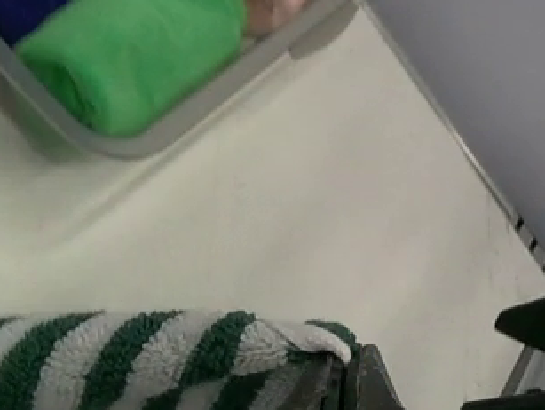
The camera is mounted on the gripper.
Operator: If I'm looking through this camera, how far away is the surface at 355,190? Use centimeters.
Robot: 58.1 cm
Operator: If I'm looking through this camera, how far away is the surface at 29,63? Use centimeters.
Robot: 37.9 cm
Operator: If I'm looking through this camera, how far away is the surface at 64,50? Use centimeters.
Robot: 37.3 cm
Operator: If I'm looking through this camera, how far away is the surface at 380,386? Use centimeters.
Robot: 11.2 cm
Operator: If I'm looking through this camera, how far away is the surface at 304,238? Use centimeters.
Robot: 53.5 cm
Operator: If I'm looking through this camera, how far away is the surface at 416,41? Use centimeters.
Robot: 72.6 cm
